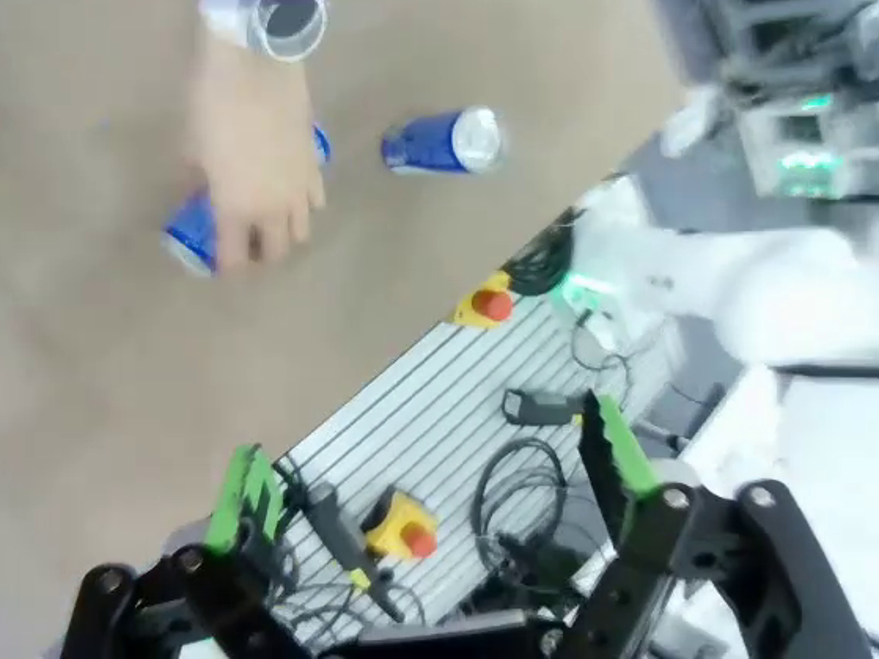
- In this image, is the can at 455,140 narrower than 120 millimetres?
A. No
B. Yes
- B
